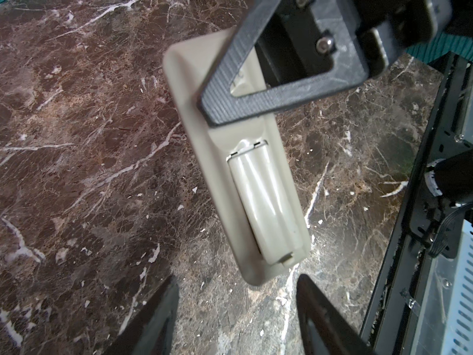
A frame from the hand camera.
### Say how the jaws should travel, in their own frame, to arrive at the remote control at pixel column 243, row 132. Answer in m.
0.005 meters right, 0.059 meters up and 0.037 meters forward to reach the remote control.

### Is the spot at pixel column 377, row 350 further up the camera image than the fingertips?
No.

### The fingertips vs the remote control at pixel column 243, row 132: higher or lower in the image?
In the image, the fingertips appear lower than the remote control at pixel column 243, row 132.

